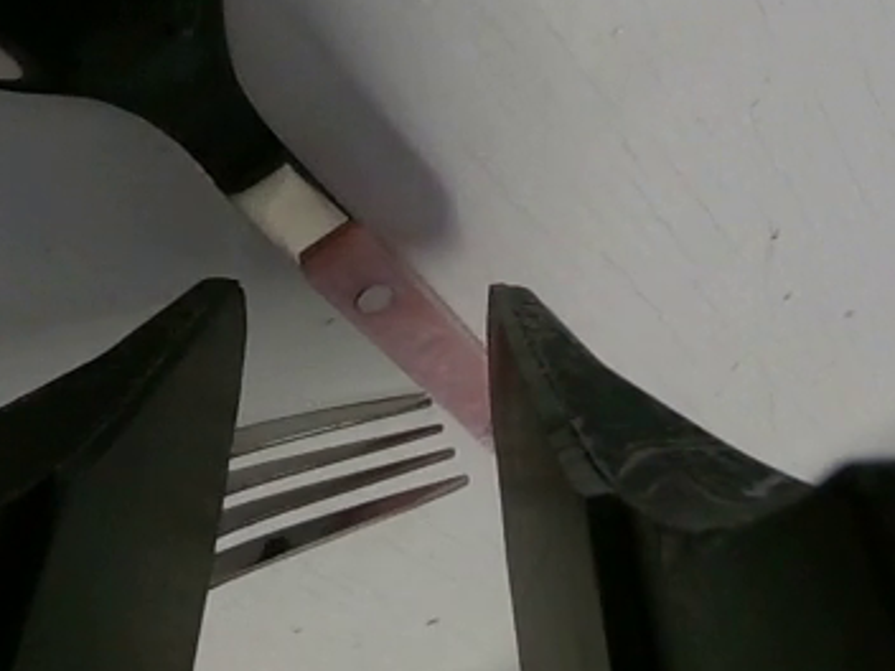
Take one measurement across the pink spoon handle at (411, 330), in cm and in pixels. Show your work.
True size ≈ 1.3 cm
Edge pixels: (389, 355), (439, 301)
Apparent size = sqrt((439 - 389)^2 + (355 - 301)^2) = 74 px
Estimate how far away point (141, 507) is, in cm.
9.8
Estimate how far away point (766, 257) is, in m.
0.189
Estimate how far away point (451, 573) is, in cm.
22.3
